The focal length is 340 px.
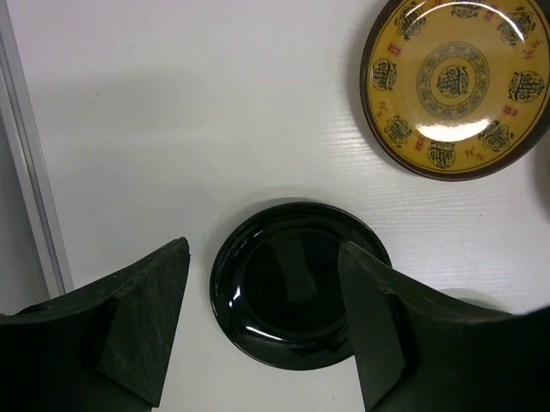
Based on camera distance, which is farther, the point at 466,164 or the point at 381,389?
the point at 466,164

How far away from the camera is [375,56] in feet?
0.790

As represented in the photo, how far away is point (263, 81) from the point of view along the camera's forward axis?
0.250m

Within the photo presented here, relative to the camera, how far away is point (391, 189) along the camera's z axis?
27.0cm

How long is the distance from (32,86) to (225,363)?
0.907ft

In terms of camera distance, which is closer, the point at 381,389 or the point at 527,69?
the point at 381,389

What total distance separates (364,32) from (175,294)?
222mm

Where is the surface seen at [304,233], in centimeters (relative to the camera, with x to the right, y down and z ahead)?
(2.1, 2.1, 27.0)

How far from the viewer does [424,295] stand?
0.085 meters

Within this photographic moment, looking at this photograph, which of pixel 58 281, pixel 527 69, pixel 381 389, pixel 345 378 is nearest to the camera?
pixel 381 389

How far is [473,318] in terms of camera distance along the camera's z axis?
63 mm

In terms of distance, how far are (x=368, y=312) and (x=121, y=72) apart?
0.243 meters

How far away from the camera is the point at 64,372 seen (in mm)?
63

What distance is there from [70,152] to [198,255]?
129mm

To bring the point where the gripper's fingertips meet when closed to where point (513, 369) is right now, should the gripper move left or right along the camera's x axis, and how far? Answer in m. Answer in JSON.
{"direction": "right", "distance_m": 0.039}

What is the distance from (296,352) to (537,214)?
0.233 meters

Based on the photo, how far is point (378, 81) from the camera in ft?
0.805

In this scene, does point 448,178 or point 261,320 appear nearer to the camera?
point 448,178

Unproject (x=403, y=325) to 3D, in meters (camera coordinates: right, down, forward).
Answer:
(0.028, 0.027, 0.075)

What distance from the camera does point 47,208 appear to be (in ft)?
0.893

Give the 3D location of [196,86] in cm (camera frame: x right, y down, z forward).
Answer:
(-6.1, -9.0, 25.1)

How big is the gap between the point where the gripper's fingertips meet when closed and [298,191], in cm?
12.7

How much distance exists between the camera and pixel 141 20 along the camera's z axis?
9.45 inches

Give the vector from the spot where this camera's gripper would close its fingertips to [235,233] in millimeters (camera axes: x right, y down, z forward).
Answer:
(-27, 3, 118)

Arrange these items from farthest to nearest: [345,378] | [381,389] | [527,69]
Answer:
[345,378], [527,69], [381,389]

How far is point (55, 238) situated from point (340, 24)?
0.282 m

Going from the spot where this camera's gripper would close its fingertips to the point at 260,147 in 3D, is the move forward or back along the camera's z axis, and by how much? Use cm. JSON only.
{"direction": "forward", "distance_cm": 11.2}
